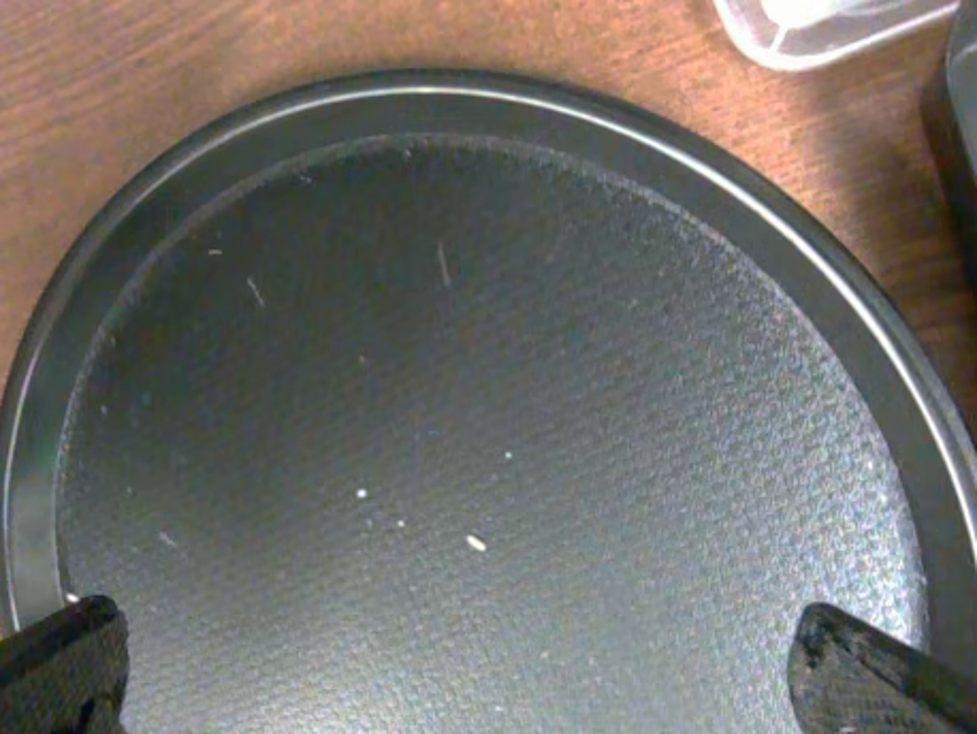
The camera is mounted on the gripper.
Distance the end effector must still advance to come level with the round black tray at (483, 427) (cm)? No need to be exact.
The round black tray at (483, 427): 14 cm.
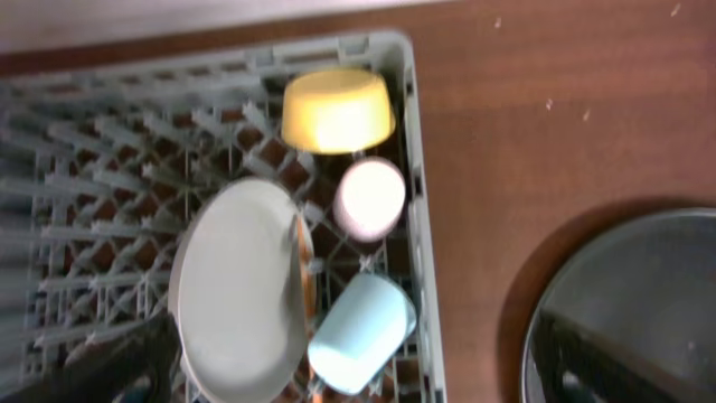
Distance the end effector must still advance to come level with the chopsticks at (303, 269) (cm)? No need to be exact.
The chopsticks at (303, 269): 22 cm.
